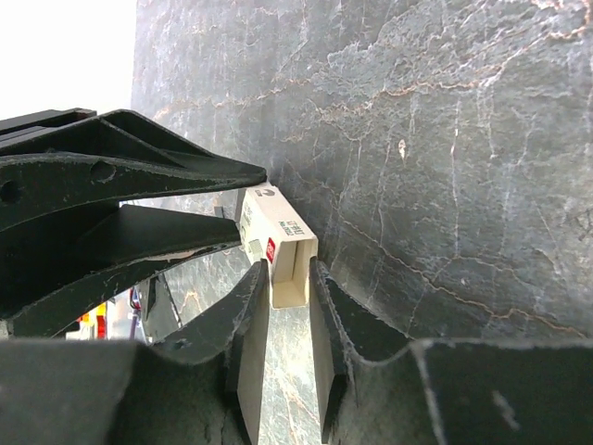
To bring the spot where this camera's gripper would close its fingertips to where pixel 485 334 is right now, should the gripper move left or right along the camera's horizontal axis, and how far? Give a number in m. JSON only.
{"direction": "right", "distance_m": 0.051}

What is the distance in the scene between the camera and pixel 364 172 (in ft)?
0.470

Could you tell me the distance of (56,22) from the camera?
63.1 cm

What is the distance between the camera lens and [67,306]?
6.25 inches

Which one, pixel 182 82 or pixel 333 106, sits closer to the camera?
pixel 333 106

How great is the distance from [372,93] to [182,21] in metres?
0.299

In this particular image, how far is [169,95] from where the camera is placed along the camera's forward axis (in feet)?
1.357

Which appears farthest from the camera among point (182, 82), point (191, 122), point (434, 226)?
point (182, 82)

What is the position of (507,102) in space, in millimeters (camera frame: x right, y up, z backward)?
(51, 29, -97)

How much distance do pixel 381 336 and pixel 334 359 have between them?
0.016 meters

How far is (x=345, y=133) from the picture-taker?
0.153 metres

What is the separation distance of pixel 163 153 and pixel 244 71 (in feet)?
0.281

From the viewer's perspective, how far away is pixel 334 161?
6.26 inches

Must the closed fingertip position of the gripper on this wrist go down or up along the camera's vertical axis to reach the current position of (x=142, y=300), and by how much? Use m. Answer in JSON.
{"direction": "down", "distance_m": 0.081}

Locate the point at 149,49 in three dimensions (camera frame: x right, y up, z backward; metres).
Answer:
(-0.189, 0.222, -0.511)

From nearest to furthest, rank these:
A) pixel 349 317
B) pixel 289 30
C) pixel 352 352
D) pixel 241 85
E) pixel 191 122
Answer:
pixel 352 352 < pixel 349 317 < pixel 289 30 < pixel 241 85 < pixel 191 122

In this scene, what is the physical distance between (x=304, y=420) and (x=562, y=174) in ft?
0.479

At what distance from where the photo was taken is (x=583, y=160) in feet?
0.272

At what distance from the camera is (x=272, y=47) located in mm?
205

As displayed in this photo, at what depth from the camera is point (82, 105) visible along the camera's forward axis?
69.6 centimetres

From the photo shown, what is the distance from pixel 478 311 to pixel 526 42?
0.066 m

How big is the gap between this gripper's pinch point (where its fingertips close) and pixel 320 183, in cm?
4.0

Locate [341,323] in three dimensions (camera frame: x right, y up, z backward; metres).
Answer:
(0.010, -0.022, -0.088)

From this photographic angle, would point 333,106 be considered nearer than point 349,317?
No

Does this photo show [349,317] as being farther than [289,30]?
No

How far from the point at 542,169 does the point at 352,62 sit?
3.28 inches

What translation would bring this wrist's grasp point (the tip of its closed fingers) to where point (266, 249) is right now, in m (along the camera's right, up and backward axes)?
(-0.009, 0.006, -0.014)
